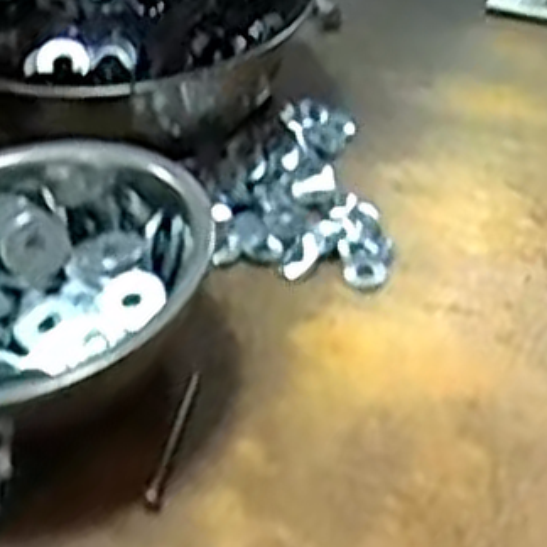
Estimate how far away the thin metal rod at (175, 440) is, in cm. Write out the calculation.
Endpoints: (195, 371), (148, 511)
Real span ≈ 6.6 cm
Apparent span = √((195 - 148)² + (511 - 371)²) = 148 px
Focal length ≈ 1180 px
Depth = focal length · real span / apparent span = 1180 · 6.6 / 148 = 52.6 cm
